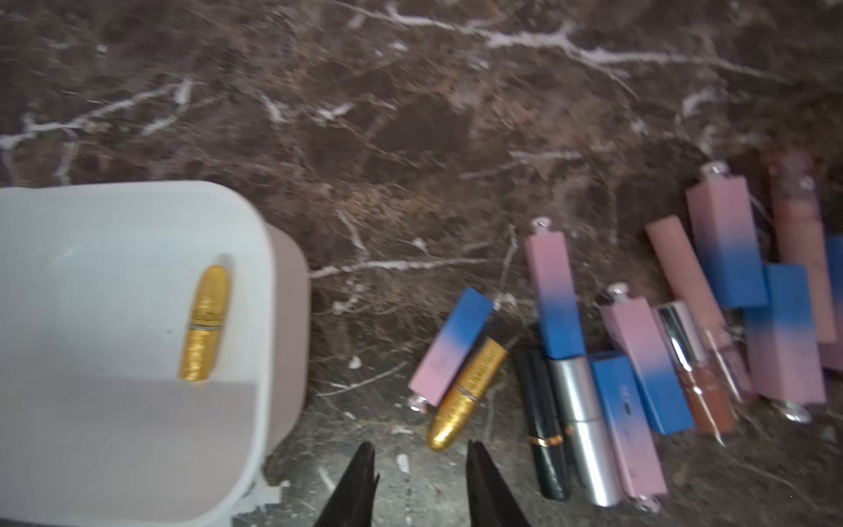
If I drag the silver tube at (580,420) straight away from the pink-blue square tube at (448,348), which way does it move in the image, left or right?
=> right
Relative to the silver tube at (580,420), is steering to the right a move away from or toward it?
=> toward
